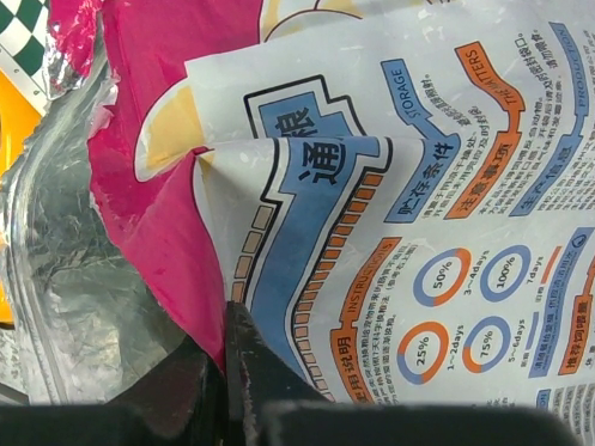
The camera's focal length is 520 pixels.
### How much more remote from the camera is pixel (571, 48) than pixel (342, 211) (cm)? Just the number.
5.3

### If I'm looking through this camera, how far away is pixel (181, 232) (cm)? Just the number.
12.9

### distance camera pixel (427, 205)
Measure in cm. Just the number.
19.4

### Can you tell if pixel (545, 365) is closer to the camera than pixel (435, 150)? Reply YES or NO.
NO

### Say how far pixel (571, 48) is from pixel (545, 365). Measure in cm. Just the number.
13.6

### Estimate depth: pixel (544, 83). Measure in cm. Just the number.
21.4

